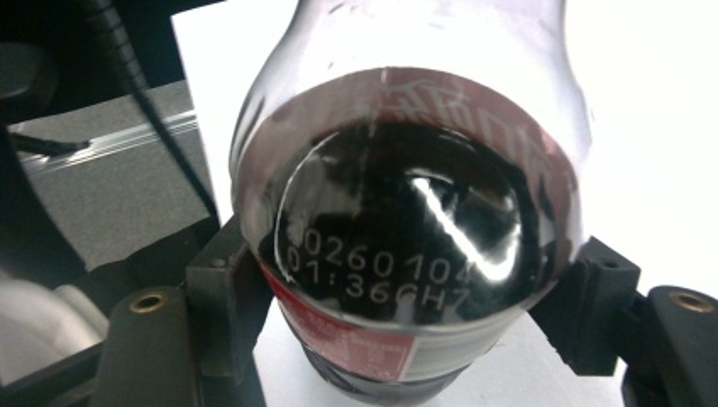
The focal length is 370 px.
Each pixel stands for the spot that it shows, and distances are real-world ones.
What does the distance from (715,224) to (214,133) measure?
12.47 inches

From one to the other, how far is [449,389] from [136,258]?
0.28m

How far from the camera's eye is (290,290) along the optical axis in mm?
65

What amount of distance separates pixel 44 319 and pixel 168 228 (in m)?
0.82

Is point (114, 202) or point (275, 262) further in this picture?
point (114, 202)

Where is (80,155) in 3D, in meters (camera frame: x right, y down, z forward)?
(-0.894, -0.154, 1.175)

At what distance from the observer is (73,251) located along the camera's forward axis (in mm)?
404

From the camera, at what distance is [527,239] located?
6.1 centimetres

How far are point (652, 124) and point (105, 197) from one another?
1251 mm

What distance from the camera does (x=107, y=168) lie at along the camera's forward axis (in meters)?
1.13

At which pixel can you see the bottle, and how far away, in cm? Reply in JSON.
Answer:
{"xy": [405, 219], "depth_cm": 5.7}

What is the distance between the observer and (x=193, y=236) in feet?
1.06

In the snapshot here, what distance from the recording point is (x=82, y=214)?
3.429ft

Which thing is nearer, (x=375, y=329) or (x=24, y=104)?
(x=375, y=329)

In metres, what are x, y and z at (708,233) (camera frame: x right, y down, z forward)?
(0.187, 0.016, 0.195)

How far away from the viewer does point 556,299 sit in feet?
0.28

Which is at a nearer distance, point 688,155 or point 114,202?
point 688,155

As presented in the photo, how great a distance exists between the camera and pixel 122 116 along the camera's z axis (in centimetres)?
126.0
